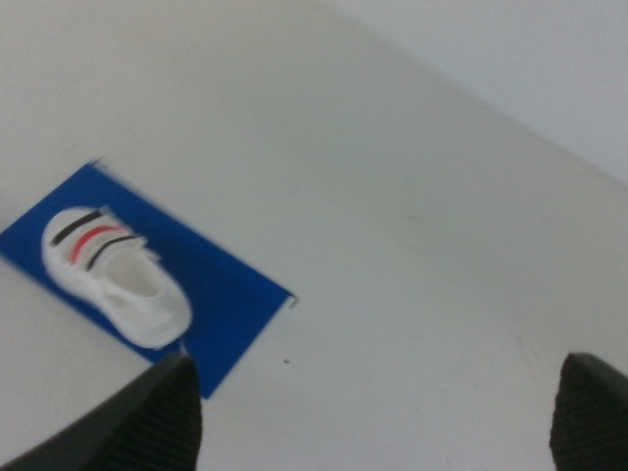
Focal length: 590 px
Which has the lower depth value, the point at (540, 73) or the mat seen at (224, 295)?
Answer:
The mat seen at (224, 295) is closer to the camera.
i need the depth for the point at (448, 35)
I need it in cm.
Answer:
I'd say 57.8 cm.
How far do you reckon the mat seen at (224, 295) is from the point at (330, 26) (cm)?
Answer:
Straight line: 33.7 cm.
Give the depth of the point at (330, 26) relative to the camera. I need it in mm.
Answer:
Roughly 636 mm from the viewpoint.
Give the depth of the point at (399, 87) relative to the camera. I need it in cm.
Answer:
It's about 59.8 cm away.
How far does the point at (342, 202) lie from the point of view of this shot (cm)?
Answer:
Somewhere near 51.2 cm.
